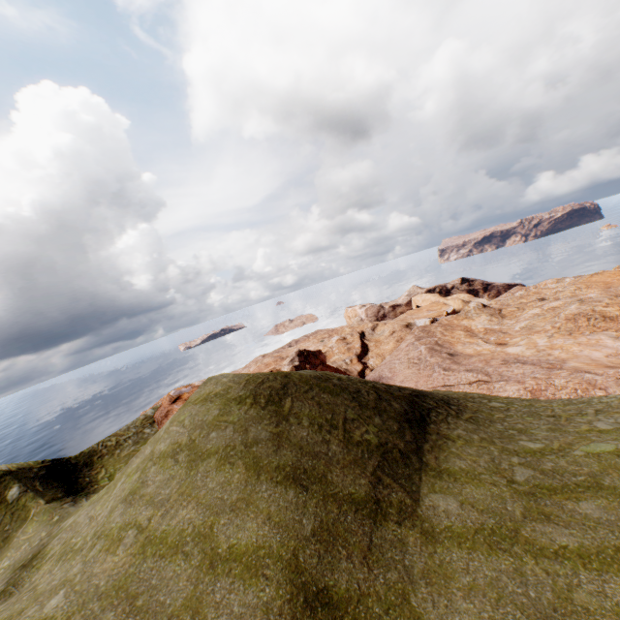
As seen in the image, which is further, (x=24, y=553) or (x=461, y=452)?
(x=24, y=553)

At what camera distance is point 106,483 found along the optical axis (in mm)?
25484

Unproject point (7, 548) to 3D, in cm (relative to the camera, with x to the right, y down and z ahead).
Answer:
(-1884, 1486, 1930)

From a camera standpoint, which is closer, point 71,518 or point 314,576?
point 314,576

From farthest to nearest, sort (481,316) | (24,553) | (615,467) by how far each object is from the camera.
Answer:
1. (481,316)
2. (24,553)
3. (615,467)

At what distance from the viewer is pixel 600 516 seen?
9734mm

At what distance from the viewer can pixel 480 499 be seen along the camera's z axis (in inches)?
438

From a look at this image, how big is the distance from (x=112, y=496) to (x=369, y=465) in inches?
490

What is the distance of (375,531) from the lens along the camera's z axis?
995 centimetres

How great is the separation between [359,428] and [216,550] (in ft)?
24.4

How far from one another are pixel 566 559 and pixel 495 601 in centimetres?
249

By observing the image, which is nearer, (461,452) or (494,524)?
(494,524)

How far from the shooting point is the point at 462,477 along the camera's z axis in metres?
12.3

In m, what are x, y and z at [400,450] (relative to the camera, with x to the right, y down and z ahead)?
(3.99, 6.21, 13.66)

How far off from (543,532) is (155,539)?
12643mm

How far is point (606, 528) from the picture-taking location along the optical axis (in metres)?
9.27

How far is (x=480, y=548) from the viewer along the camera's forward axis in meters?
9.25

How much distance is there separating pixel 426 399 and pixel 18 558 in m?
24.8

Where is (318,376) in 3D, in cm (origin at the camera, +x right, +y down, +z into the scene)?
(50, 406, 1898)

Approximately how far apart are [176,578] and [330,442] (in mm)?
6812

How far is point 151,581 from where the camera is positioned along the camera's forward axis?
935 centimetres

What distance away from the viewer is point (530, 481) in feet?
39.1

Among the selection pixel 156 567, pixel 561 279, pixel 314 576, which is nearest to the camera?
pixel 314 576
